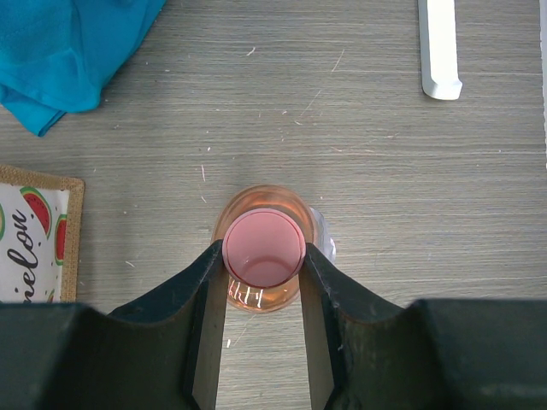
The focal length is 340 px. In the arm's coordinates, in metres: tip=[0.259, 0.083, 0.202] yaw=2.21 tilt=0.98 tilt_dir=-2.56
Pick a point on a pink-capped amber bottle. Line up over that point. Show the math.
Pink-capped amber bottle: at (256, 201)
Spot straight below the gripper: (264, 249)
Gap right in the picture ≈ -0.003 m
Gap up in the picture ≈ 0.022 m
Picture right, in the arm's axes = (cos(yaw), sin(yaw)) = (cos(2.21), sin(2.21)) = (-0.597, 0.803)
Picture up, in the arm's axes = (-sin(yaw), cos(yaw)) = (-0.803, -0.597)
Move = gap right × picture right + gap up × picture up = -0.003 × (-0.597, 0.803) + 0.022 × (-0.803, -0.597) = (-0.016, -0.016) m
Goal = tip + move = (0.259, 0.083) + (-0.016, -0.016) = (0.243, 0.067) m
Distance to move = √((-0.016)² + (-0.016)²) = 0.023 m
Lined up before the move (within 0.02 m)? 0.023 ≥ 0.02, so no
